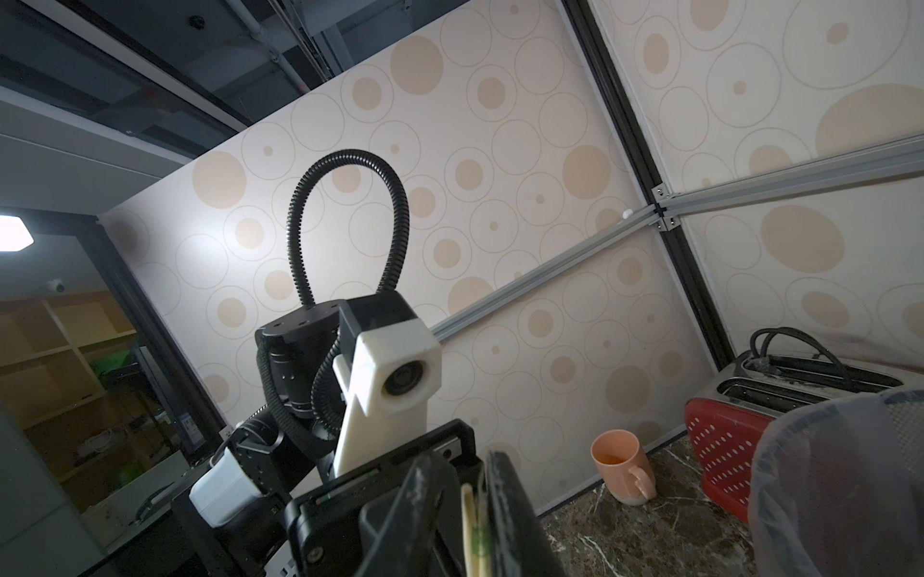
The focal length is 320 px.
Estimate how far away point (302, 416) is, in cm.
21.5
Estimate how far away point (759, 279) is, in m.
0.57
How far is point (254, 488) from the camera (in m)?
0.30
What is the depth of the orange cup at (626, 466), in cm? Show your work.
Real size: about 8.5 cm
Edge pixels: (602, 478), (646, 457)
Size in pixels = sqrt((646 - 602)^2 + (478 - 457)^2) = 49 px
Distance = focal length * real size / size in pixels = 320 * 8.5 / 49 = 55.5 cm
